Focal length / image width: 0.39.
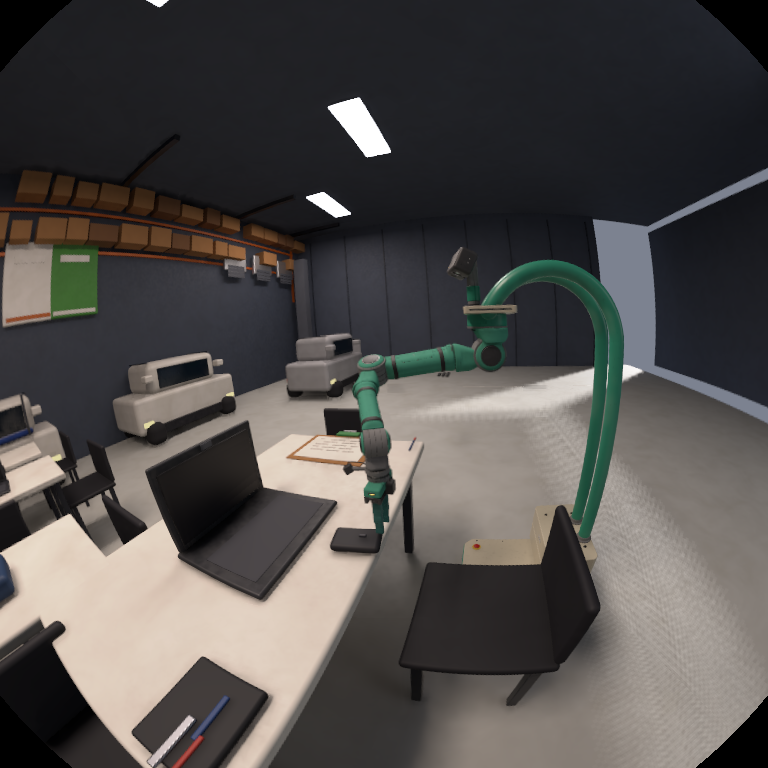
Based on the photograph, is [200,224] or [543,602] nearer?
[543,602]

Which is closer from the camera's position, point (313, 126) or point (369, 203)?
point (313, 126)

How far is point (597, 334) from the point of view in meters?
0.967

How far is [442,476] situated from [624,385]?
524.8 centimetres

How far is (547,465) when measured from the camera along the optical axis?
2.493m

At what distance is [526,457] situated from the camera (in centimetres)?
272.3

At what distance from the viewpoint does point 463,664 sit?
55.3 centimetres

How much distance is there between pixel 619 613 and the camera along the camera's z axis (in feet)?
2.720

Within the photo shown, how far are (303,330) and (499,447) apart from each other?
7098mm

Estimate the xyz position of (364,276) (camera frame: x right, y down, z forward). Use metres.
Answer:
(-0.600, -3.305, 8.749)

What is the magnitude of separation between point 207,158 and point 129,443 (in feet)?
15.967

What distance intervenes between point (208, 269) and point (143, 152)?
10.821 ft

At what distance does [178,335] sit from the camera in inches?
195.24

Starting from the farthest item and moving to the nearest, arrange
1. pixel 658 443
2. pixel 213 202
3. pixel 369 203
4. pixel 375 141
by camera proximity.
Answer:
pixel 369 203 > pixel 213 202 > pixel 375 141 > pixel 658 443

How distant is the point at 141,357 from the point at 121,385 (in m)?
0.661

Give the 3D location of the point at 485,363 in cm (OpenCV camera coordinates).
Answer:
(35.9, -7.3, 101.2)

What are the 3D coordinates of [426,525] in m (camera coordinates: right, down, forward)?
(0.298, 0.991, 1.913)

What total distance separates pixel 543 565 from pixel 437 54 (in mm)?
4425

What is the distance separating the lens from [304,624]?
0.510m

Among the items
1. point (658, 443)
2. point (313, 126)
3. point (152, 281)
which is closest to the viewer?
point (658, 443)

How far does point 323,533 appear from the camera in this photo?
864 millimetres

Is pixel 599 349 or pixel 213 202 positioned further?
pixel 213 202

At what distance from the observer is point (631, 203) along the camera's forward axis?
188.88 inches
